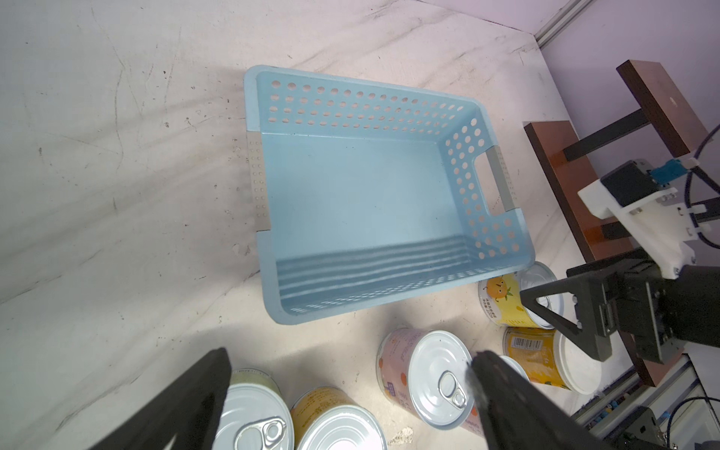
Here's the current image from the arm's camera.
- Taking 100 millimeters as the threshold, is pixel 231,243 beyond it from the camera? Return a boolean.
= True
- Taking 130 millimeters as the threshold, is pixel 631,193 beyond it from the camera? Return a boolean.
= True
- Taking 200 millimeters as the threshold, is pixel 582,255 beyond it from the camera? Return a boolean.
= True
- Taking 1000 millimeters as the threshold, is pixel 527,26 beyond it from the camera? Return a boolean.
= False
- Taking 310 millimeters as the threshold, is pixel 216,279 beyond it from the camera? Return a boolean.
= False
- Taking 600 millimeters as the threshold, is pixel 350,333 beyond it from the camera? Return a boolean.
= False
